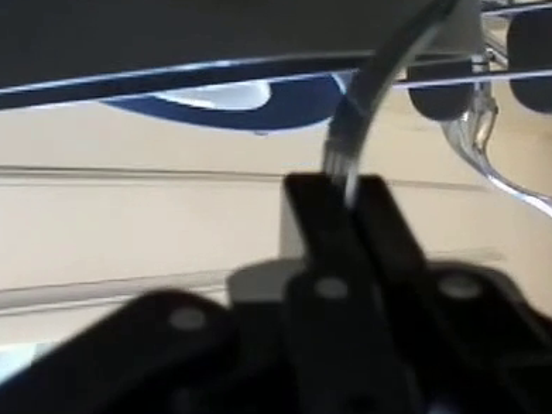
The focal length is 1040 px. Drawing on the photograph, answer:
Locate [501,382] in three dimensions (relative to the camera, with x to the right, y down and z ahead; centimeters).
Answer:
(2.2, 1.7, 10.6)

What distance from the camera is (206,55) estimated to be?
0.220 metres

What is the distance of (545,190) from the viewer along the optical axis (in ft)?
4.774

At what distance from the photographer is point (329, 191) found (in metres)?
0.161

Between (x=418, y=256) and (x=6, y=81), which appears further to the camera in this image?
(x=6, y=81)

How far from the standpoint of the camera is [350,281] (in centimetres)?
13.2

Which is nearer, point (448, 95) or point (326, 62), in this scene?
point (326, 62)

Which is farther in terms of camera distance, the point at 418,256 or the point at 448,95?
the point at 448,95

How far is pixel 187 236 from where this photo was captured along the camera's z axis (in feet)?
2.483

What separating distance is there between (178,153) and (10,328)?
0.694ft

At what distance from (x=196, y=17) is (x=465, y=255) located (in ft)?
3.285

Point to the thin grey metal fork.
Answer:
(410, 37)

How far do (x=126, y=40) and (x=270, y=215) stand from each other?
625mm

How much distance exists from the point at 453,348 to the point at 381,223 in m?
0.035

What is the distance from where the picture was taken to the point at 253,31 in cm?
21.4

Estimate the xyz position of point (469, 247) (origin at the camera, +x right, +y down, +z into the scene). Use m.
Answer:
(0.212, 0.043, 1.199)

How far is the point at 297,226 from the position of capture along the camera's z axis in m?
0.156

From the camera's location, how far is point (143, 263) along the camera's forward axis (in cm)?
71.5
